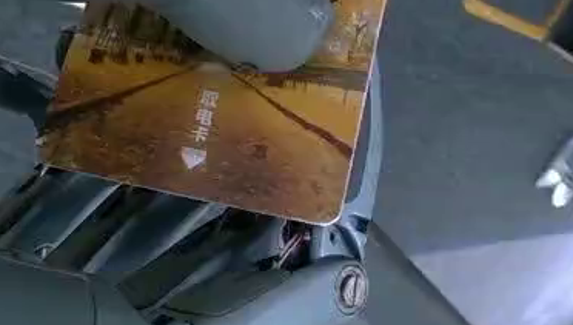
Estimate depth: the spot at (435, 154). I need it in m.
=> The depth is 2.547 m.
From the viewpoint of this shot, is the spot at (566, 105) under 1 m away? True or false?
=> false
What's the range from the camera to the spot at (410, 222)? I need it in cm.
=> About 281.5 cm.
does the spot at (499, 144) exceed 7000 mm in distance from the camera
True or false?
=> false
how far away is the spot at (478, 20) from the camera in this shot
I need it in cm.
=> Looks like 212.6 cm.
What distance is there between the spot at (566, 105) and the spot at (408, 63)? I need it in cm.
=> Roughly 130.3 cm.
